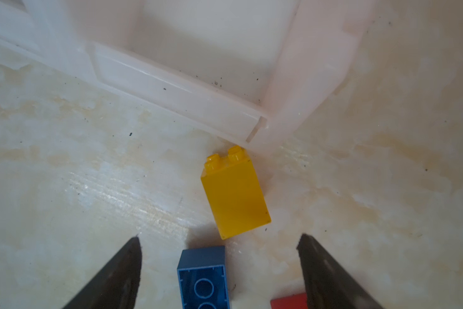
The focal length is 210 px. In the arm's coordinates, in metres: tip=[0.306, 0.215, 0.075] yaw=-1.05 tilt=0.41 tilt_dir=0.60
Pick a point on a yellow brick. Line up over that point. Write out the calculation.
Yellow brick: at (234, 199)
Spot straight below the gripper: (218, 213)
Gap right in the picture ≈ 0.009 m
Gap up in the picture ≈ 0.008 m
Picture right, in the arm's axes = (cos(yaw), sin(yaw)) = (cos(-1.05), sin(-1.05)) = (0.498, -0.867)
Picture up, in the arm's axes = (-sin(yaw), cos(yaw)) = (0.867, 0.498)
Move = gap right × picture right + gap up × picture up = 0.009 × (0.498, -0.867) + 0.008 × (0.867, 0.498) = (0.011, -0.004) m
Goal = tip + move = (0.306, 0.215) + (0.011, -0.004) = (0.317, 0.211) m
Length of the move = √(0.011² + (-0.004)²) = 0.012 m
Already lined up (within 0.02 m)? 0.012 < 0.02, so yes
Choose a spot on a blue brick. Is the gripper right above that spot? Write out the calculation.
Blue brick: at (205, 287)
Spot straight below the gripper: (218, 213)
Gap right in the picture ≈ -0.008 m
Gap up in the picture ≈ -0.053 m
Picture right, in the arm's axes = (cos(yaw), sin(yaw)) = (cos(-1.05), sin(-1.05)) = (0.498, -0.867)
Picture up, in the arm's axes = (-sin(yaw), cos(yaw)) = (0.867, 0.498)
Move = gap right × picture right + gap up × picture up = -0.008 × (0.498, -0.867) + (-0.053) × (0.867, 0.498) = (-0.050, -0.019) m
Goal = tip + move = (0.306, 0.215) + (-0.050, -0.019) = (0.256, 0.196) m
Length of the move = √((-0.050)² + (-0.019)²) = 0.053 m
Lined up (within 0.02 m)? 0.053 ≥ 0.02, so no
